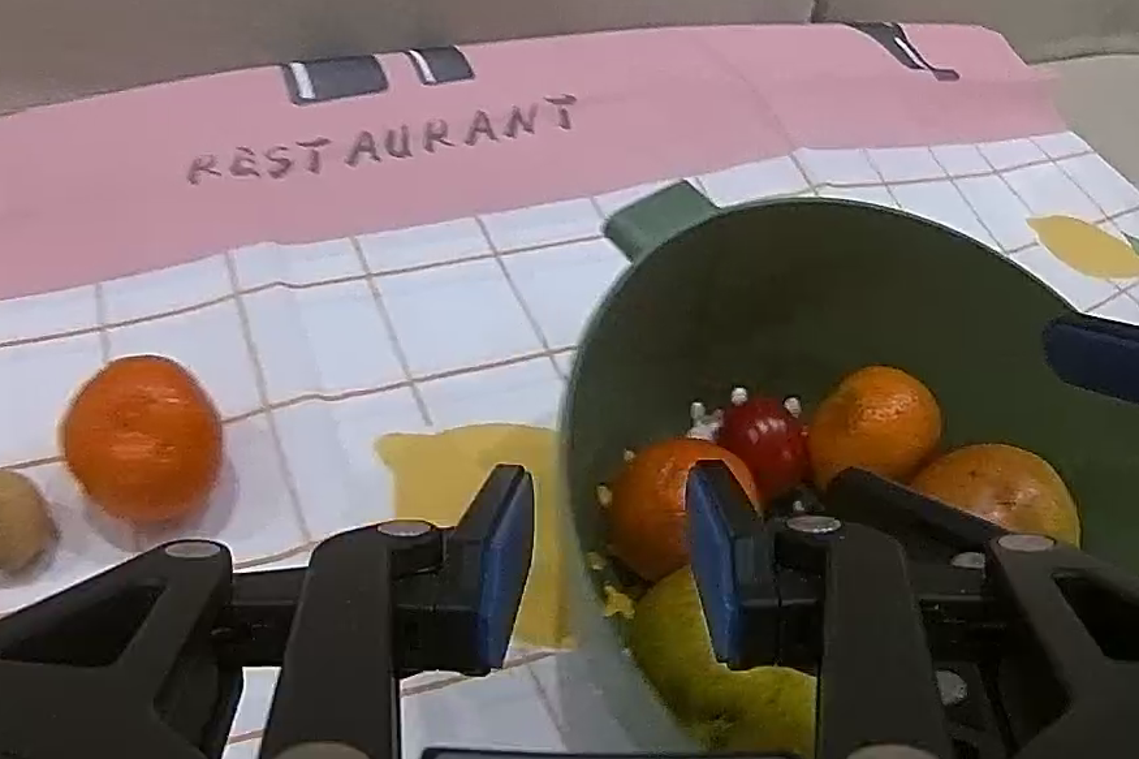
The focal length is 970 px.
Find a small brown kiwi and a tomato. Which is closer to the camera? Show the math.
Small brown kiwi: pixel (8, 527), depth ≈ 22.1 cm
Tomato: pixel (760, 428), depth ≈ 29.7 cm
Depths: 22.1 < 29.7
Closer: small brown kiwi
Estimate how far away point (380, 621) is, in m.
0.083
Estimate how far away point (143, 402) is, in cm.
23.7
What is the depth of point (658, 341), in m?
0.274
